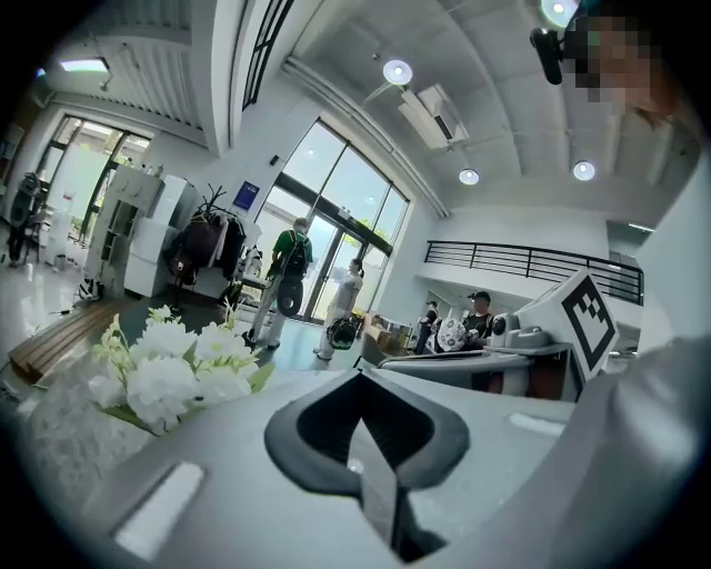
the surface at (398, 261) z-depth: 458 centimetres
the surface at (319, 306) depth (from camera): 378 centimetres
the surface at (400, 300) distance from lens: 489 centimetres
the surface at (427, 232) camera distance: 506 centimetres
